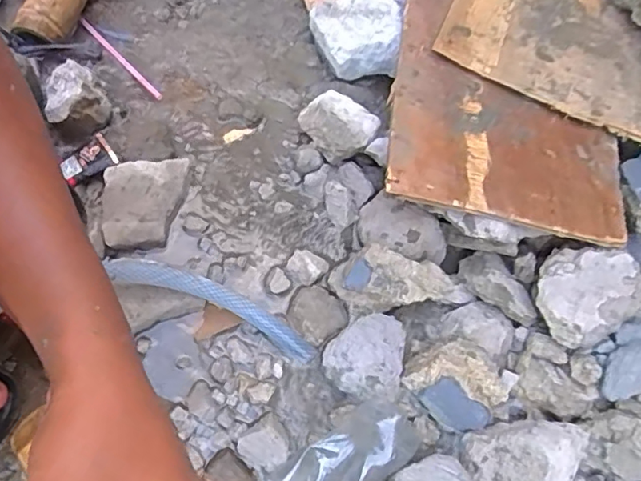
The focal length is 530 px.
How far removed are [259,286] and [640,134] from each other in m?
0.430

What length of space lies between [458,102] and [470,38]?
0.088m

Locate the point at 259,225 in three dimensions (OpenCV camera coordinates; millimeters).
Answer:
(-69, -17, 585)

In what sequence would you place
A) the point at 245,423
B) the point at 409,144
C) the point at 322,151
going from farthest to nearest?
the point at 322,151 > the point at 409,144 > the point at 245,423

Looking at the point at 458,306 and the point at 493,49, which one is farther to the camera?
the point at 493,49

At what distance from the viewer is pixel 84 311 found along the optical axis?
218 millimetres

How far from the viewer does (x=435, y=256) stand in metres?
0.594

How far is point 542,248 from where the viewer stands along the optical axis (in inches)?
24.08

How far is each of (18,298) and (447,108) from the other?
18.96 inches

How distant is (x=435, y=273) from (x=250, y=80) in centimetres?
33.5

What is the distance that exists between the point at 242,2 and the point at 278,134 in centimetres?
24.5

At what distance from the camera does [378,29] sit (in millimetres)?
676

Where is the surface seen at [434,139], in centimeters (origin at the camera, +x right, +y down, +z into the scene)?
(11.0, -10.0, 56.0)

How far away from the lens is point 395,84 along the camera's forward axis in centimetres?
59.1

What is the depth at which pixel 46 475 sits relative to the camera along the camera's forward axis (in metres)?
0.186

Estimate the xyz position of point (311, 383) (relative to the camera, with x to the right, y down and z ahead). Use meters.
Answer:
(-0.010, 0.142, 0.522)

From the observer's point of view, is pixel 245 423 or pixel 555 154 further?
pixel 555 154

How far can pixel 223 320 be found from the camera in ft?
1.716

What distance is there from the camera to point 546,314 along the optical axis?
55.6 centimetres

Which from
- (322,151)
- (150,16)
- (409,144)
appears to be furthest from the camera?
(150,16)

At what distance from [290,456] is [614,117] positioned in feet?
1.604

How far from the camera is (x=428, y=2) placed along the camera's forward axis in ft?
2.160

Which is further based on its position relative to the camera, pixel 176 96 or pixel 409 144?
pixel 176 96
